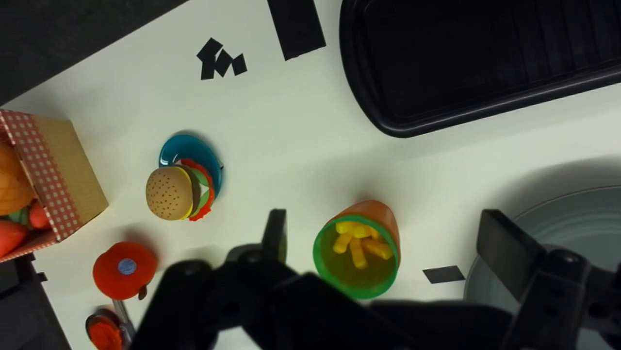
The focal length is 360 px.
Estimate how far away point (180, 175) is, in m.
0.415
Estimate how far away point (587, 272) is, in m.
0.108
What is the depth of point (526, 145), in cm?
33.0
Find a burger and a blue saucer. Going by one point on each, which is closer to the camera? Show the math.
Burger: at (180, 183), depth ≈ 41.0 cm
Blue saucer: at (184, 146), depth ≈ 45.4 cm
Depths: 41.0 < 45.4
Answer: burger
